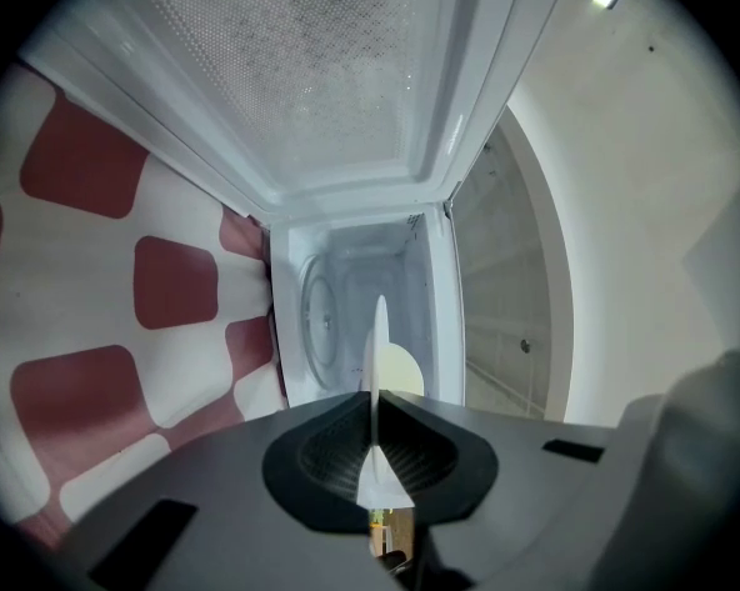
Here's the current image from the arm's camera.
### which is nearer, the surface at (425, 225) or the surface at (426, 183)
the surface at (426, 183)

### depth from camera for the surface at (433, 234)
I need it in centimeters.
21.9 cm

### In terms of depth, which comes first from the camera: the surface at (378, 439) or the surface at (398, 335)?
the surface at (378, 439)

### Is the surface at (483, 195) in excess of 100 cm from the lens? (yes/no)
yes

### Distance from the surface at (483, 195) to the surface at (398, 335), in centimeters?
352.4 cm

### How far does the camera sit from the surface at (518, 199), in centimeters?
206.7 cm

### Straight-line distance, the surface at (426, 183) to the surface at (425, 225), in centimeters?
6.0 cm

